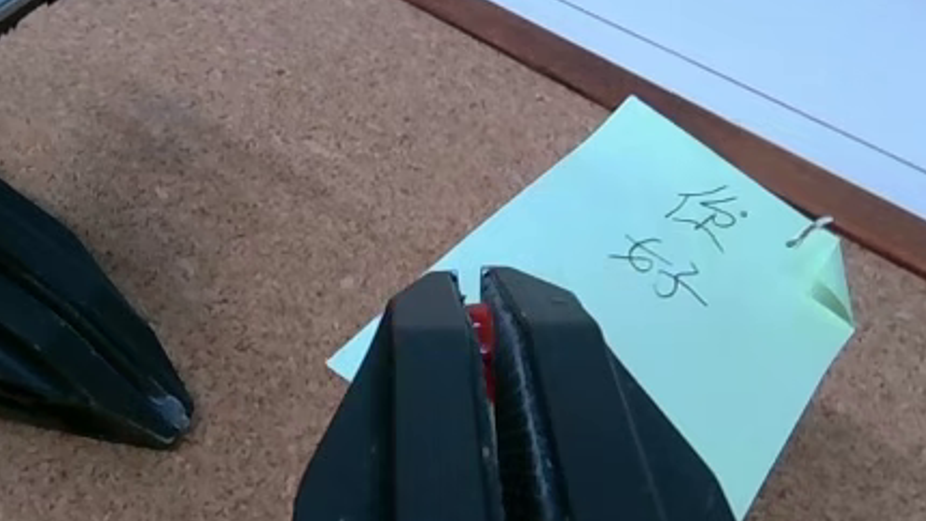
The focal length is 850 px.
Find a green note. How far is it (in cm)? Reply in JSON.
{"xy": [724, 313], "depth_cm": 13.3}
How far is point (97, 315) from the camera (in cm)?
14.8
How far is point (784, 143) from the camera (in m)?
0.25
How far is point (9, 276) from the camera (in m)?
0.15
